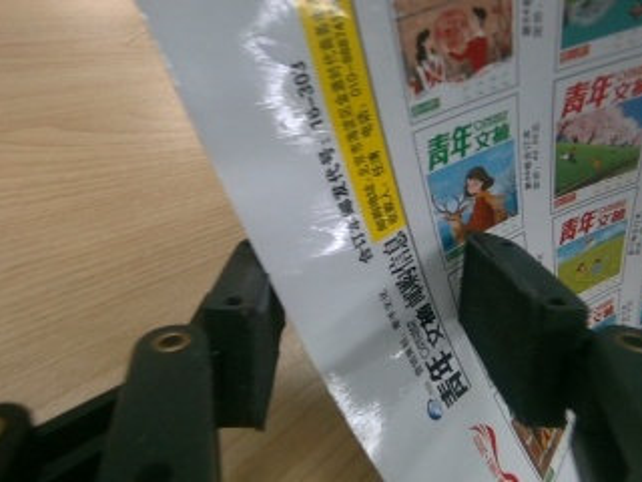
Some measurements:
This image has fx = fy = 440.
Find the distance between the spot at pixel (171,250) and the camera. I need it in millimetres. 158
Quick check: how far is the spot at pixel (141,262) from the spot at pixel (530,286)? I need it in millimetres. 124
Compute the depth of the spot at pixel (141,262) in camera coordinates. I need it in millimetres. 151
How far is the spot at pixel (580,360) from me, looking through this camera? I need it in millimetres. 70
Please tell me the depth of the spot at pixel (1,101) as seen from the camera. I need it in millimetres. 175
